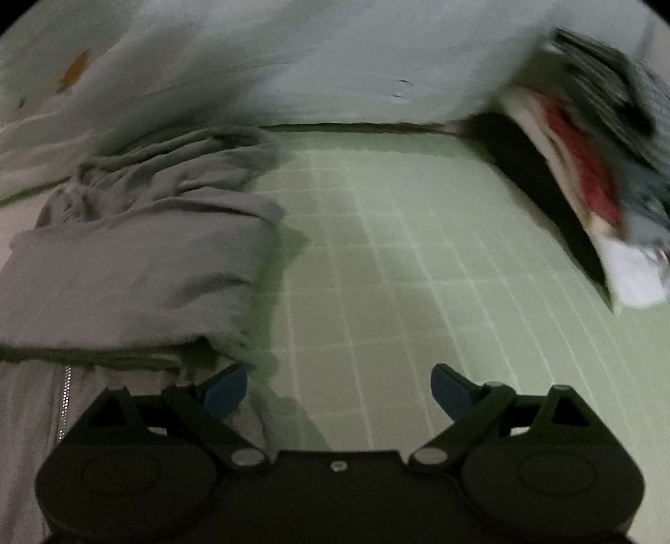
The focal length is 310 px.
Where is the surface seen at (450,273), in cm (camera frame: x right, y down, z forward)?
(9.4, -1.6, 25.6)

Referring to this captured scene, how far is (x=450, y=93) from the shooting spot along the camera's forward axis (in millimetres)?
332

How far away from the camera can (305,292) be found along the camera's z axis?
8.99 inches

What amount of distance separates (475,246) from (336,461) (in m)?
0.276

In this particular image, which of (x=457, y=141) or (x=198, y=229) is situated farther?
(x=457, y=141)

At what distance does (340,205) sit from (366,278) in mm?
97

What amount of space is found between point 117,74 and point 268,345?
0.348m

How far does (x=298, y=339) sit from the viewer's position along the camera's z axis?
203mm

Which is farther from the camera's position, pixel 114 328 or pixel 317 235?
pixel 317 235

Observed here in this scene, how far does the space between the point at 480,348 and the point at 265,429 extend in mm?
158

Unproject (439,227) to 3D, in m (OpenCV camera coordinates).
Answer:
(0.099, -0.065, 0.297)

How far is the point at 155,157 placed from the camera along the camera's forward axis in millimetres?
295

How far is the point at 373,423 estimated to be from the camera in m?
0.171

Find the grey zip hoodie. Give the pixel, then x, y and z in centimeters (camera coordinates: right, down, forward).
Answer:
(138, 268), at (-15.8, -1.9, 20.6)

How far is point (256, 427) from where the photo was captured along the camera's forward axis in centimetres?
15.6

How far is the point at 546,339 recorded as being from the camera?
0.220 meters

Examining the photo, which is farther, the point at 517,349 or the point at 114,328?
the point at 517,349

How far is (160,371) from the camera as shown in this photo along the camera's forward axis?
6.54 inches
